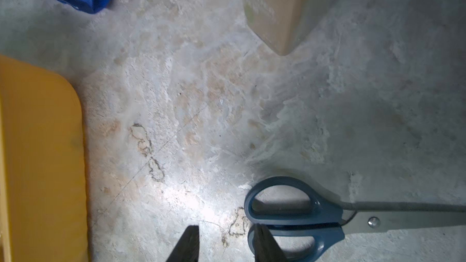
The left-right offset of the yellow plastic tray at (x=29, y=222) with respect to the end effector is 5.6 inches to the left.
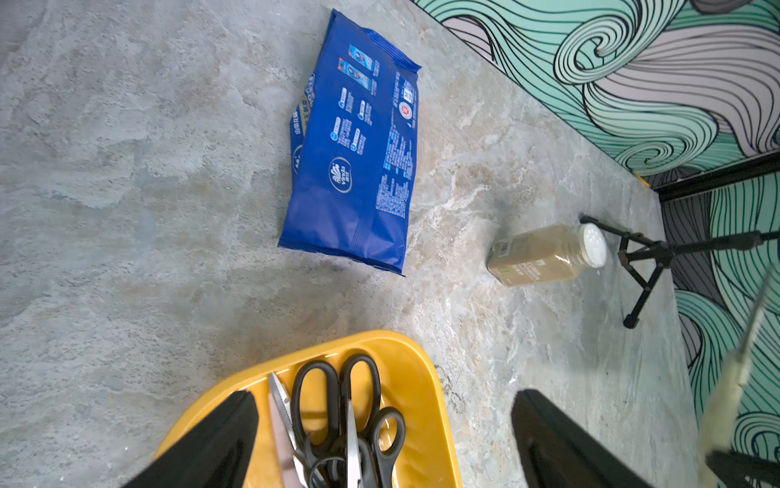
The left-right offset of the yellow plastic tray at (x=426, y=465) with respect to the end effector is 1.2 inches to the right.
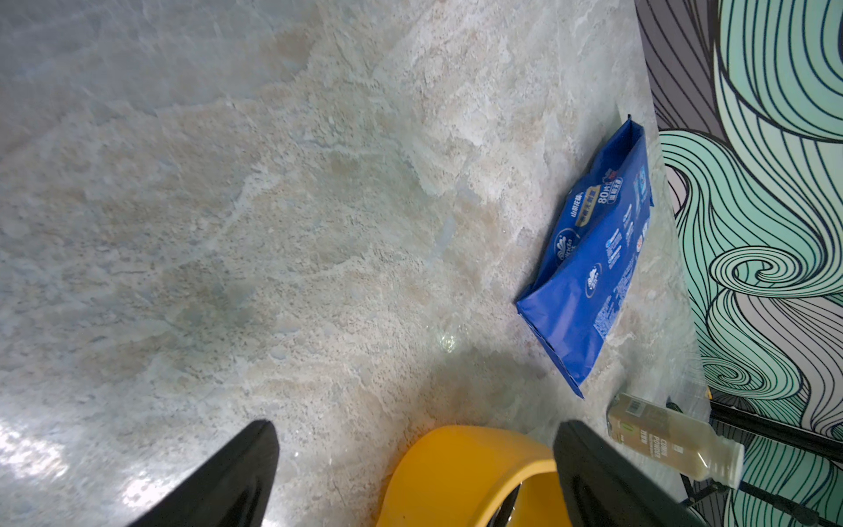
The left-right offset of the blue packet at (x=569, y=306) with respect to the end effector is 4.7 inches to the right.
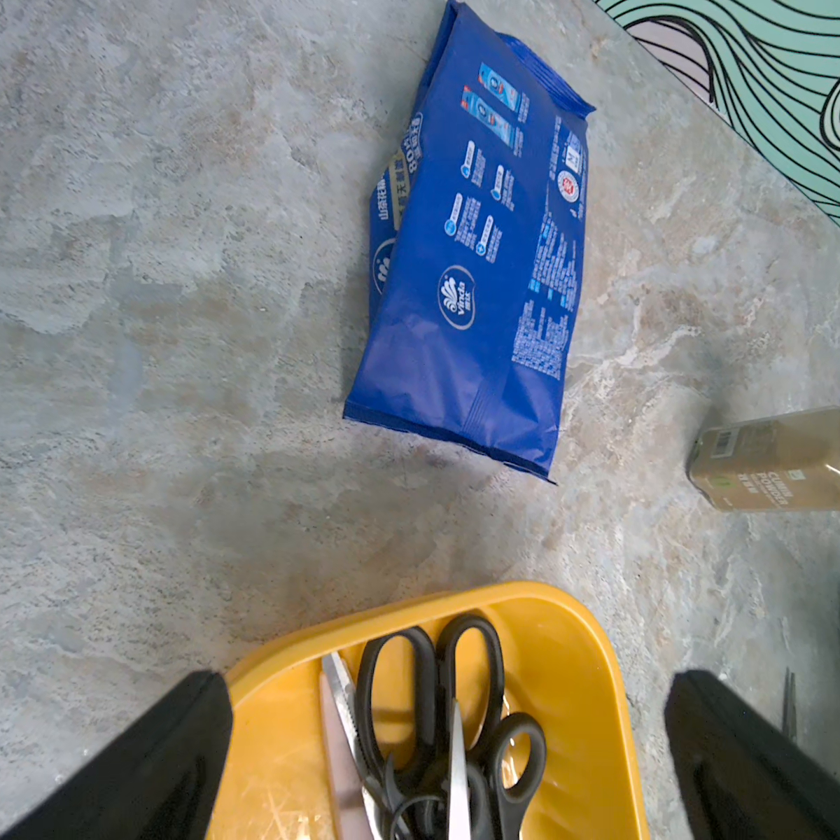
The left-right offset of the yellow plastic tray at (x=562, y=669) with respect to the end effector is 1.9 inches to the right.
